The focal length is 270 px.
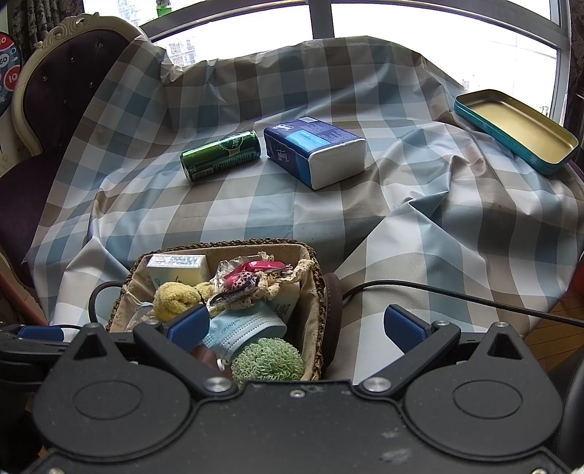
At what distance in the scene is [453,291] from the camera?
9.27 inches

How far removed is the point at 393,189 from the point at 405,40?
2.469ft

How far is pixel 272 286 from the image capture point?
0.248 metres

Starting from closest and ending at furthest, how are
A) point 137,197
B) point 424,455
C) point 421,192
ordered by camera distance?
point 424,455, point 421,192, point 137,197

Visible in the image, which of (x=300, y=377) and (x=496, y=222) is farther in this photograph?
(x=496, y=222)

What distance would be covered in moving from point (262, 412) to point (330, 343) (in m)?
0.177

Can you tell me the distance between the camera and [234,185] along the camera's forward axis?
422 mm

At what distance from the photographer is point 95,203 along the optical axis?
1.348ft

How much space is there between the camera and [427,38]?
70.3cm

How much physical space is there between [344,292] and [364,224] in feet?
0.320

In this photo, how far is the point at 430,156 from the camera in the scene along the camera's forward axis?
1.358 feet

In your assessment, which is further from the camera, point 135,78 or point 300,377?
point 135,78

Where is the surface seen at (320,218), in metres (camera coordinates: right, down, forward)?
(0.026, -0.027, 0.338)

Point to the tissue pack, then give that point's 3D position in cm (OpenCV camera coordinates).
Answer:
(315,151), at (2.1, -11.7, 34.7)

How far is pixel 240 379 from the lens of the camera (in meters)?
0.194

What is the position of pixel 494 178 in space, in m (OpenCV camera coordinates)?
(0.304, -0.096, 0.340)

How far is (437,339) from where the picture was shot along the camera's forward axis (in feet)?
0.229

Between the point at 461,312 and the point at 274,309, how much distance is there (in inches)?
7.27
